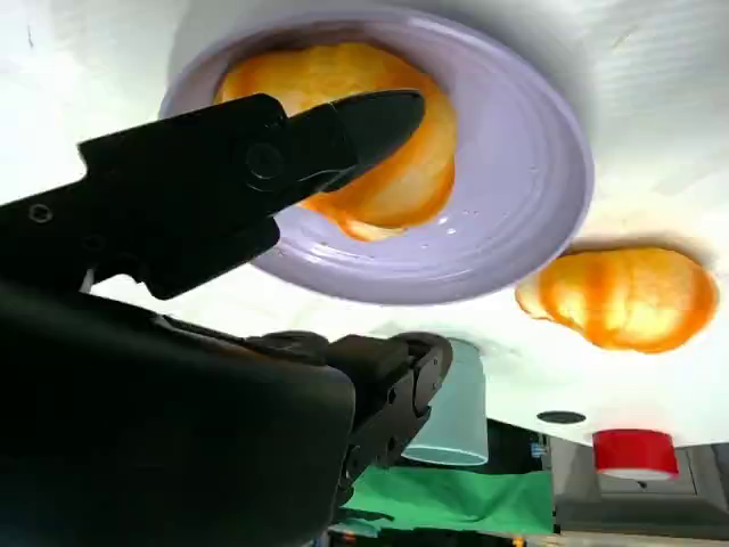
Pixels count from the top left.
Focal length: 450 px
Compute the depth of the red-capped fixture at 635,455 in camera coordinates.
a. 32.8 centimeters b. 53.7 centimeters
b
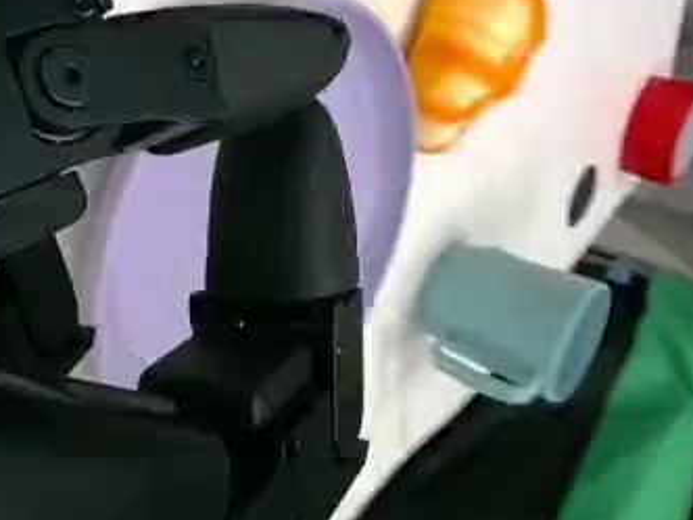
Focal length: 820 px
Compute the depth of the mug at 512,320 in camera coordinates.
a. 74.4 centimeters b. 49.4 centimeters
b
